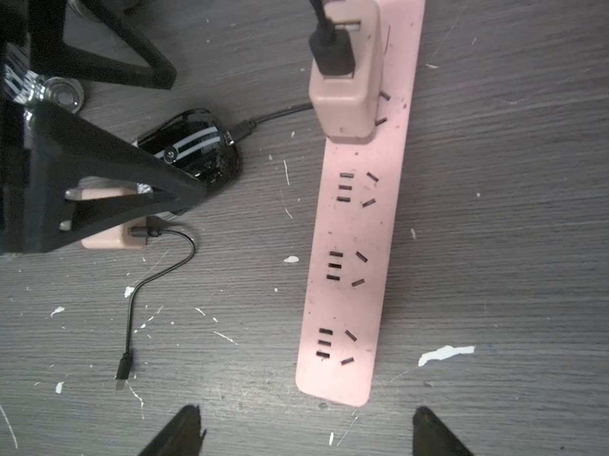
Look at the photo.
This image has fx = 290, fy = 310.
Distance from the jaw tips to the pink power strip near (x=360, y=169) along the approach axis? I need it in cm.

10 cm.

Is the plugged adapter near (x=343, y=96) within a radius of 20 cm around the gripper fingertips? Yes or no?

Yes.

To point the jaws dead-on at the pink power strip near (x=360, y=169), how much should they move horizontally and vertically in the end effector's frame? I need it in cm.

Right by 2 cm, then up by 6 cm.

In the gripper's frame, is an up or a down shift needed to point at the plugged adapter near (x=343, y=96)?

Up.

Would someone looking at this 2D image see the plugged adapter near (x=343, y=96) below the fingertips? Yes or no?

No.

